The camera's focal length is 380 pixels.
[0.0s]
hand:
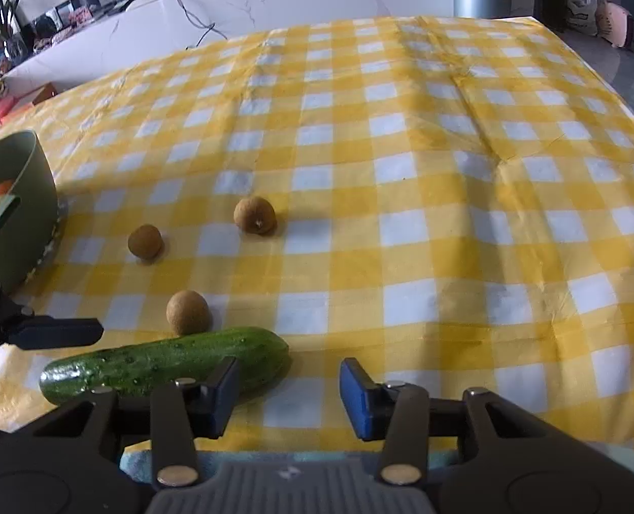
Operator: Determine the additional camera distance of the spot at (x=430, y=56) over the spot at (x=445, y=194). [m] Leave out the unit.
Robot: 0.133
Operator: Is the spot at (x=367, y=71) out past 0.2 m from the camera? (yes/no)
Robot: Yes.
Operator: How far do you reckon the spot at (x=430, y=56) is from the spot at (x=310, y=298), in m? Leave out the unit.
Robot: 0.327
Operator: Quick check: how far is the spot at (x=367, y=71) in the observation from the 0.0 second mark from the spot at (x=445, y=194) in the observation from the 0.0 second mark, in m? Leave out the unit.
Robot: 0.197
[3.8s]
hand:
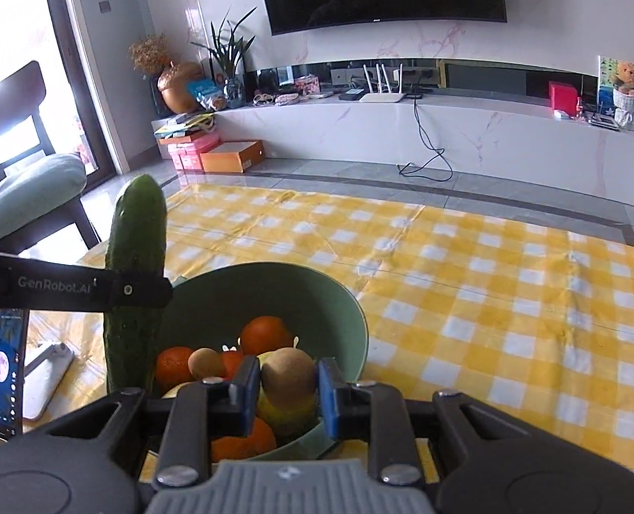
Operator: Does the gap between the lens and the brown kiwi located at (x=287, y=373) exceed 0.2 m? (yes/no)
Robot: No.
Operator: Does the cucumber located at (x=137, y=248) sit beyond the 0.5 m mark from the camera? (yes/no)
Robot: No.
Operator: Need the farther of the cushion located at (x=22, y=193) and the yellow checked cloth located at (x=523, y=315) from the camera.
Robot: cushion
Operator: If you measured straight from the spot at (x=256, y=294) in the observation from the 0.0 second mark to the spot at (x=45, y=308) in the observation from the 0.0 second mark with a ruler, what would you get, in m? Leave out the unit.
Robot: 0.181
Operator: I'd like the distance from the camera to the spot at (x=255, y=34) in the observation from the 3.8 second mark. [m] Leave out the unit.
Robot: 1.926
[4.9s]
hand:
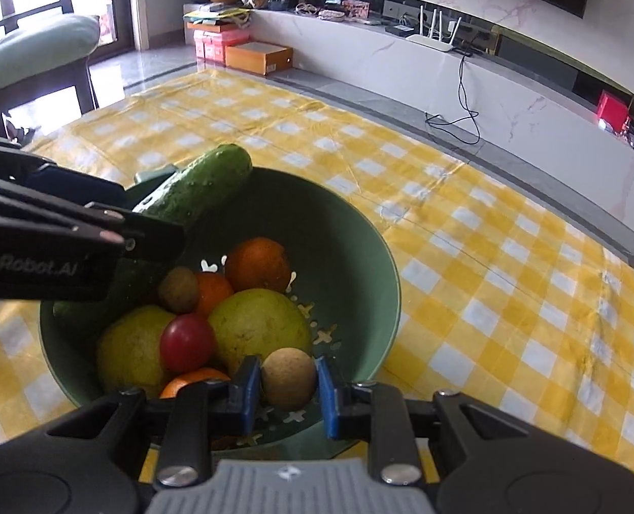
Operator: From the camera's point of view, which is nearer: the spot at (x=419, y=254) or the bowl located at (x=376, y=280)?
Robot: bowl located at (x=376, y=280)
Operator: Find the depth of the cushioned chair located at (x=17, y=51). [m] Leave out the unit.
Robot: 0.540
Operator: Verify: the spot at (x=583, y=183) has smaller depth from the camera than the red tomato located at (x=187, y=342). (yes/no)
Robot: No.
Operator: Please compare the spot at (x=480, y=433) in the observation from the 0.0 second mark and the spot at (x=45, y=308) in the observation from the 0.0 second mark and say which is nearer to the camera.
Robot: spot at (x=480, y=433) in the observation from the 0.0 second mark
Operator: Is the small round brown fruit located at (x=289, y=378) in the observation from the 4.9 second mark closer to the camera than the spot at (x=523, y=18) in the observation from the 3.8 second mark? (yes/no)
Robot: Yes.
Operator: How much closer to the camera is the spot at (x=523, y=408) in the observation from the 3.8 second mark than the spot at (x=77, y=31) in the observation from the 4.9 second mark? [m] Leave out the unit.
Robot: 0.354
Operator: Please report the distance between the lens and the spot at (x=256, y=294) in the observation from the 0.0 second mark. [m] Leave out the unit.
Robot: 0.231
